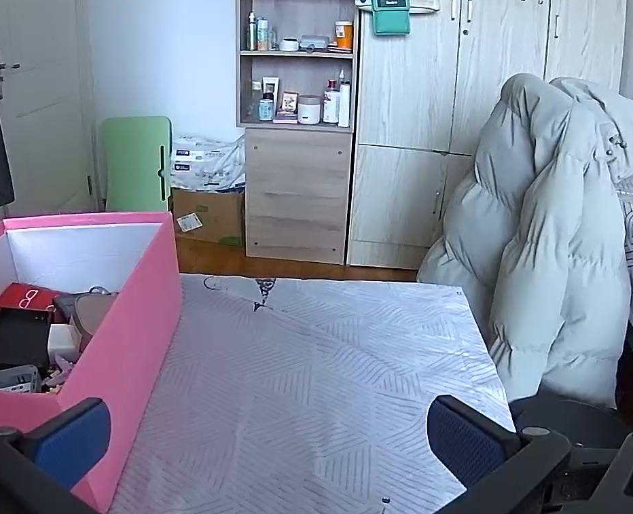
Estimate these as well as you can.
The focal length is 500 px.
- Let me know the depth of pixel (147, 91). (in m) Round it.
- 2.29 meters
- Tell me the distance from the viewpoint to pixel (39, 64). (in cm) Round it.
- 180 centimeters
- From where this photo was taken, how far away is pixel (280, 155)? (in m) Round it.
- 2.09 meters
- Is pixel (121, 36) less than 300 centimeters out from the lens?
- yes
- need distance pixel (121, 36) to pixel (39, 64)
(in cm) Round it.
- 51 centimeters
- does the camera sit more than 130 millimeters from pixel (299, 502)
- yes
